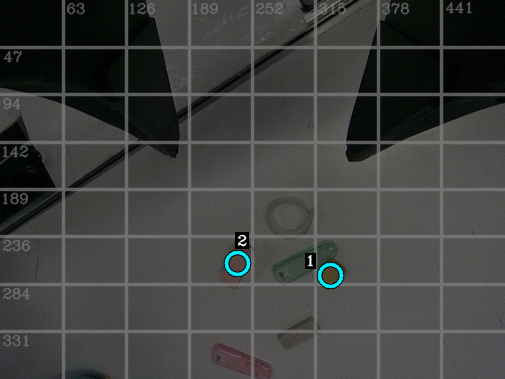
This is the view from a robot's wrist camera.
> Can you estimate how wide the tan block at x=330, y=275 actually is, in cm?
2.5
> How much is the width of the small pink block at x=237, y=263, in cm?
2.4
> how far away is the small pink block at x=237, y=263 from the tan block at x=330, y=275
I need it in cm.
11.1
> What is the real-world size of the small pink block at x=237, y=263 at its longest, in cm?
5.8
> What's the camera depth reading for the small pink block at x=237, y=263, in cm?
36.5
